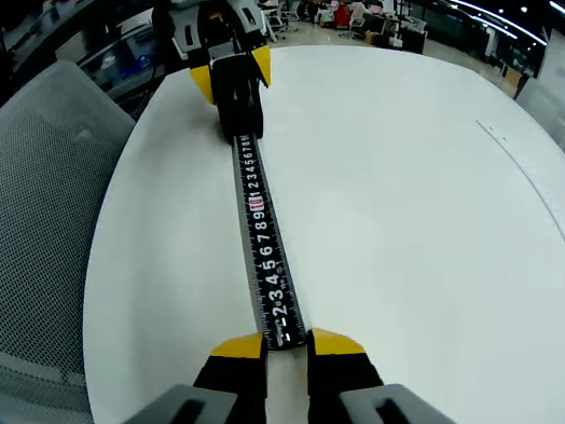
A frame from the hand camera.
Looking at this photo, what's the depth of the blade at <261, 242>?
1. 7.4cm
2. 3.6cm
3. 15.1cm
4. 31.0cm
3. 15.1cm
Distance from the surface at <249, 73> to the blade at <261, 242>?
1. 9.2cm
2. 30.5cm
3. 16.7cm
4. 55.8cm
3. 16.7cm
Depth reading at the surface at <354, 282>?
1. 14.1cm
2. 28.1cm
1. 14.1cm
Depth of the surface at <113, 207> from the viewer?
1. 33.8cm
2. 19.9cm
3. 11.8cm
2. 19.9cm
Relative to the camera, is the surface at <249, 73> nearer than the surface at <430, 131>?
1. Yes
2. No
1. Yes
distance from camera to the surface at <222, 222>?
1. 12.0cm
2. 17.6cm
2. 17.6cm
